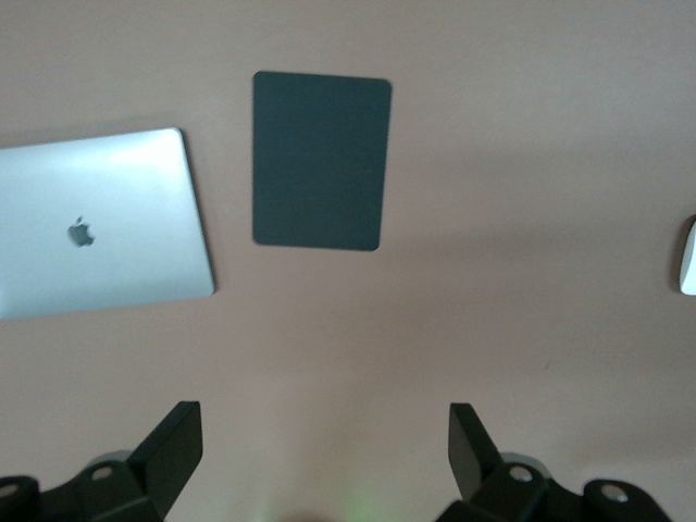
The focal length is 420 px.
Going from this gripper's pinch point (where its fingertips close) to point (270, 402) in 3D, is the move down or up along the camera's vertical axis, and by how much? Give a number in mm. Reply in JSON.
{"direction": "down", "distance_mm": 138}

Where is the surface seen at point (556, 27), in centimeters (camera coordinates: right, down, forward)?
(23.6, -27.5, 48.2)

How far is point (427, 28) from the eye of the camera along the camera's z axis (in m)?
0.479

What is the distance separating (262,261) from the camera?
55.2cm

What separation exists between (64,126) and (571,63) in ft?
1.991

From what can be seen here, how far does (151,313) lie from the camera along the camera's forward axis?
0.570 metres

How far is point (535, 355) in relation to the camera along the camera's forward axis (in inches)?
23.71

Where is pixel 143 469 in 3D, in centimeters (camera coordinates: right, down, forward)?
(-5.7, 5.5, 11.3)

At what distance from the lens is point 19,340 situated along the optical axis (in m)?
0.576

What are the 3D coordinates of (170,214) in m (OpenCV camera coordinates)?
(-0.226, -0.063, 0.523)

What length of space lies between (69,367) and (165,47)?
44.9 cm

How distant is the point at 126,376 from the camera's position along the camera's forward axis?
23.46 inches

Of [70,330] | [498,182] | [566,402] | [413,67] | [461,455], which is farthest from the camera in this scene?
[566,402]

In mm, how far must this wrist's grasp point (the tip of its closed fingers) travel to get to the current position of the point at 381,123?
415

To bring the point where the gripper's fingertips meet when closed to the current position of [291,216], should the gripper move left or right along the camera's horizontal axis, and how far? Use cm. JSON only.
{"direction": "left", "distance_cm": 6.5}

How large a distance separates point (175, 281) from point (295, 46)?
325 mm

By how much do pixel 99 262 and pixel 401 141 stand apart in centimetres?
41.4

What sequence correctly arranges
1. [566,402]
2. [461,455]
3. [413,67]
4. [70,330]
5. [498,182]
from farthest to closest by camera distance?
[566,402], [70,330], [498,182], [413,67], [461,455]

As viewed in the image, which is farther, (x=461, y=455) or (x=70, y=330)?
(x=70, y=330)

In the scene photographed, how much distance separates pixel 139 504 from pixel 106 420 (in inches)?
25.26

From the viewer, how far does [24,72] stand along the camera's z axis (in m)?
0.481

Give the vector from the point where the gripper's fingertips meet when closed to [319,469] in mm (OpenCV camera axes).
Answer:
(-40, 253, 485)

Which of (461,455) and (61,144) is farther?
(61,144)

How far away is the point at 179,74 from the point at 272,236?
0.216 metres

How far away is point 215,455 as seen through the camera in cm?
63.7

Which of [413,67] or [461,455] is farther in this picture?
[413,67]

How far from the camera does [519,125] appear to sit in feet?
1.679
